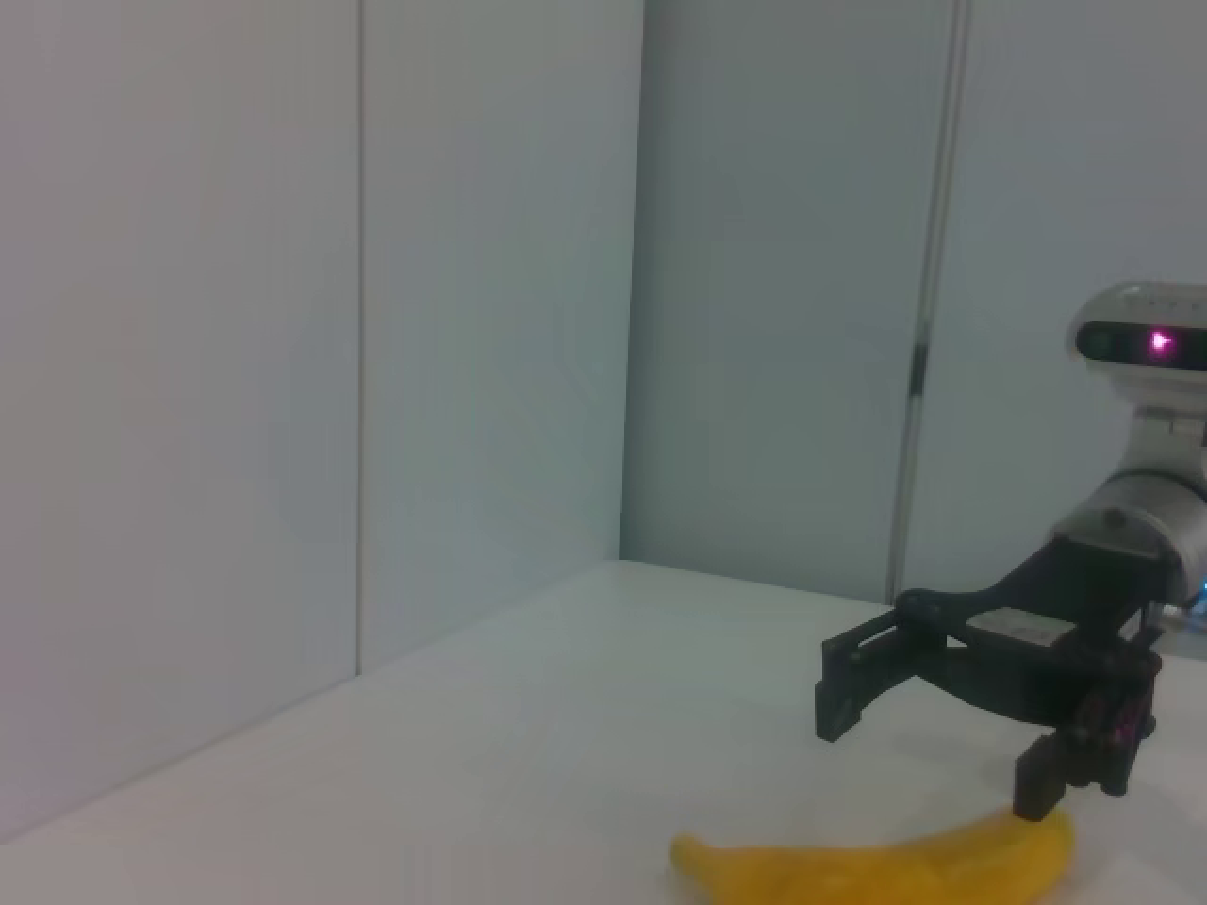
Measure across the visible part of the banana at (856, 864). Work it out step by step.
Actual size: about 17.3 cm
Endpoints: (676, 870), (1070, 857)
Apparent size = sqrt((1070 - 676)^2 + (870 - 857)^2) = 394 px
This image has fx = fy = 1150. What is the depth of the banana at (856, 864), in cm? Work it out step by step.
Distance = focal length * actual size / apparent size = 1150 * 17.3 / 394 = 50.5 cm
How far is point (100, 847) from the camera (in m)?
0.522
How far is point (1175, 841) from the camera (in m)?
0.564
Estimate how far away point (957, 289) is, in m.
0.886
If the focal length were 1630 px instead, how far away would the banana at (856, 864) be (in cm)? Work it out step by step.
Distance = focal length * actual size / apparent size = 1630 * 17.3 / 394 = 71.6 cm
